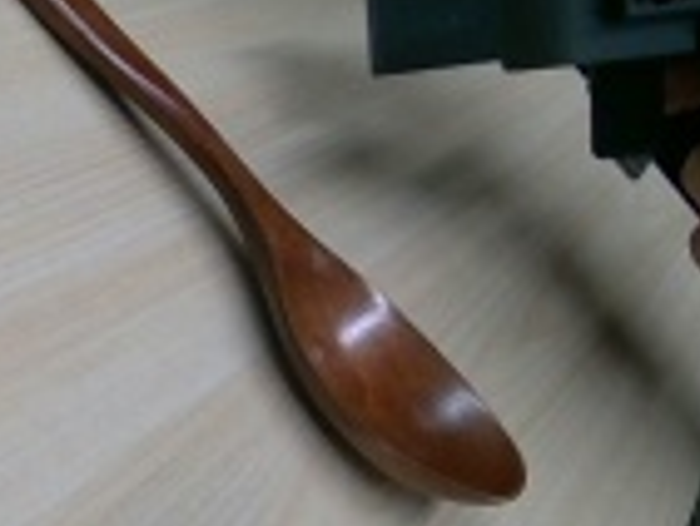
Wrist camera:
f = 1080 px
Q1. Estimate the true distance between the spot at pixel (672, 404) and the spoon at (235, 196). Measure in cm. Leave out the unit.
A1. 18.1

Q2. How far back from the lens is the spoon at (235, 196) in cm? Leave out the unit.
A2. 22.2

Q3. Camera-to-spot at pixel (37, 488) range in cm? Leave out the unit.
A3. 15.7

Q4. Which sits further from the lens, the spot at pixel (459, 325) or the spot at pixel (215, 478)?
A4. spot at pixel (459, 325)

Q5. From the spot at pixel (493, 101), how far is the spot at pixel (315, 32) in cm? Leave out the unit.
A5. 9.1

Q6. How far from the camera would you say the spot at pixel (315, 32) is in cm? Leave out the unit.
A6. 31.9

